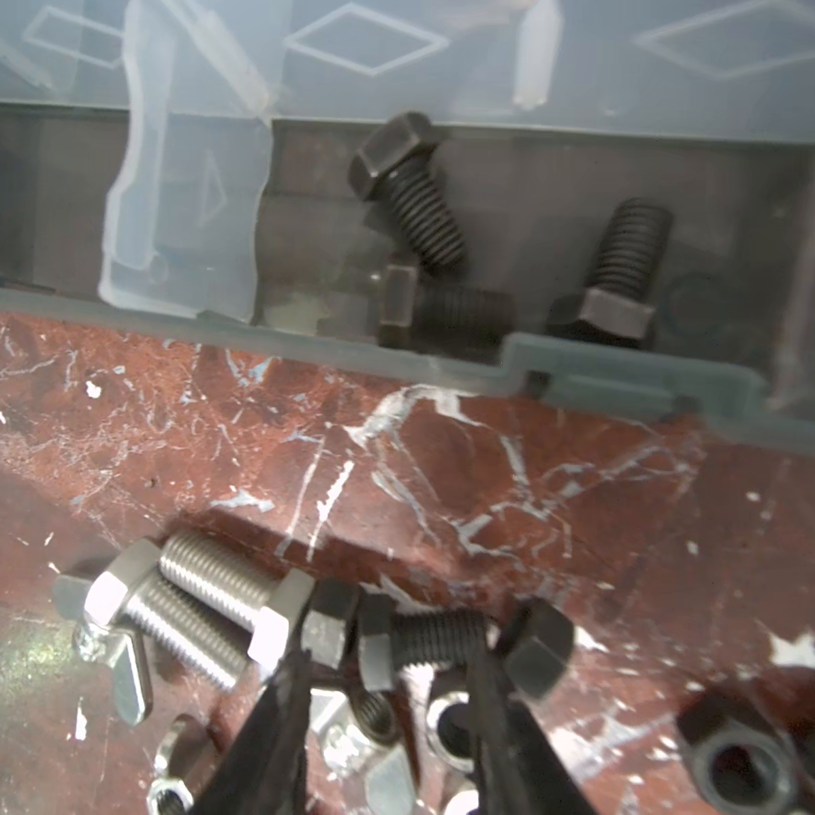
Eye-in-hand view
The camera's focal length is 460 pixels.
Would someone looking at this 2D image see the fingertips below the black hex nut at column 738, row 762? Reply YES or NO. NO.
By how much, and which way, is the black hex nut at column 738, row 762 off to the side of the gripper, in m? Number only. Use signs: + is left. -0.089
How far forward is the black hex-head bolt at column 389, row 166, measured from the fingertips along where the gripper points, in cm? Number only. 6.2
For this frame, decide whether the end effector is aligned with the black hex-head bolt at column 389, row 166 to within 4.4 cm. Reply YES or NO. NO.
